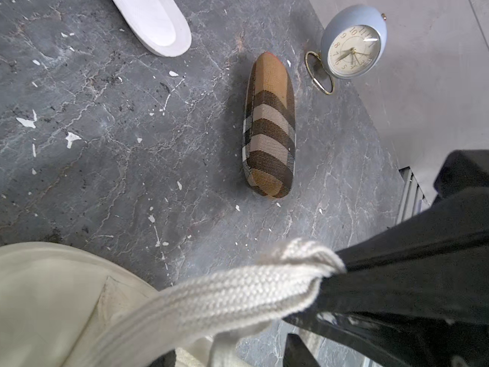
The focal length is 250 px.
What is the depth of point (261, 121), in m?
0.24
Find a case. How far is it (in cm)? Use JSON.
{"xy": [268, 123], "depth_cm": 24.2}
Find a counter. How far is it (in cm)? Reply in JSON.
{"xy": [103, 171], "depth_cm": 17.7}
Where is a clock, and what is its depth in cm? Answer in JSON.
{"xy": [353, 45], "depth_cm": 36.0}
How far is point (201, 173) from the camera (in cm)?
22.6
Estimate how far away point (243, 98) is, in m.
0.29
